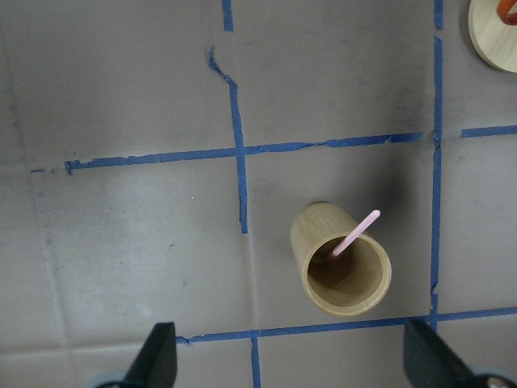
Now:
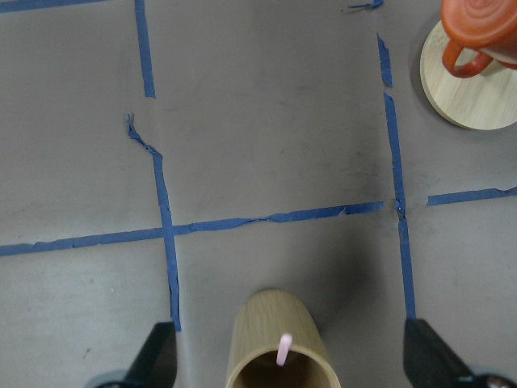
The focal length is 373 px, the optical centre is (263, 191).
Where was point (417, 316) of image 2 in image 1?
[440, 228]
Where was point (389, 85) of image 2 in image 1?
[440, 28]
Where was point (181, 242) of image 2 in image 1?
[250, 161]
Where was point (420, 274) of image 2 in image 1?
[447, 195]
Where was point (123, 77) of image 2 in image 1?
[205, 11]
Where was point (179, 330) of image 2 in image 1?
[246, 232]
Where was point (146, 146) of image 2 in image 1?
[224, 76]
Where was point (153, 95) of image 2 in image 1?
[231, 29]
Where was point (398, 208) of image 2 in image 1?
[435, 139]
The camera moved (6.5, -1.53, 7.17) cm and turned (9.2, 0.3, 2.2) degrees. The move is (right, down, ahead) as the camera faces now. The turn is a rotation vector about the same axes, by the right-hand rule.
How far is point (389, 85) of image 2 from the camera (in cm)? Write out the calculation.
In image 1: (440, 28)
Lens distortion: small
With the camera's turn undone = (440, 28) rotated by (-9.2, -0.3, -2.2) degrees = (423, 89)
Parallax in x = 423 − 389 = 34 px
Pixels from centre = 423 − 263 = 160 px
Depth = (focal length × move right − pixels from centre × move ahead) ÷ parallax = (373 × 6.5 − 160 × 7.17) ÷ 34 = (2424.5 − 1147.2) ÷ 34 = 1277.3 ÷ 34 = 37.6 cm
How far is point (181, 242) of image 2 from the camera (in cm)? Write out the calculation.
In image 1: (250, 161)
Lens distortion: small
With the camera's turn undone = (250, 161) rotated by (-9.2, -0.3, -2.2) degrees = (248, 222)
Parallax in x = 248 − 181 = 67 px
Pixels from centre = 248 − 263 = -15 px
Depth = (focal length × move right − pixels from centre × move ahead) ÷ parallax = (373 × 6.5 − (-15) × 7.17) ÷ 67 = (2424.5 − (-107.55)) ÷ 67 = 2532.05 ÷ 67 = 37.8 cm
